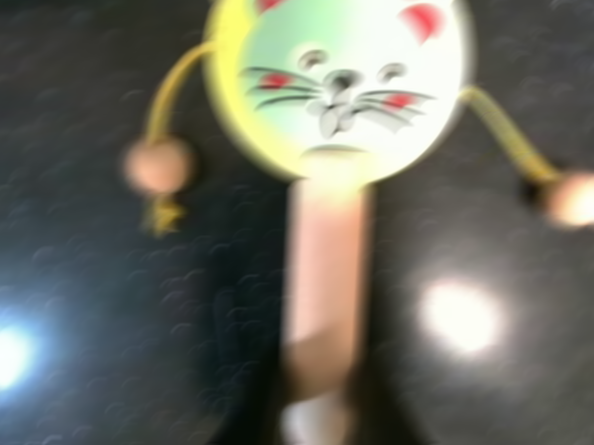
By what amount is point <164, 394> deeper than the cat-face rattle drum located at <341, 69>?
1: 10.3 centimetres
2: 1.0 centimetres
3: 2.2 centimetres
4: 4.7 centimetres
3
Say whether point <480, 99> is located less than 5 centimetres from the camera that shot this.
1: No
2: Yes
1
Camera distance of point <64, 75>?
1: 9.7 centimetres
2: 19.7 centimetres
1
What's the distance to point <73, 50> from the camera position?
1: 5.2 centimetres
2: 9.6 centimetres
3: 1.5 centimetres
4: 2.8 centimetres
2
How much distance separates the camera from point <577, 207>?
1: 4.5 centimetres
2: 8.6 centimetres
2
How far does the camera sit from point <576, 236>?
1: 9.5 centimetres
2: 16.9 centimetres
1
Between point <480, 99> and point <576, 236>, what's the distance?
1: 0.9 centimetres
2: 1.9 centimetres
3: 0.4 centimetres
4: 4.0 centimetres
4
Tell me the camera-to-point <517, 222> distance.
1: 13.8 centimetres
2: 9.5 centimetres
2
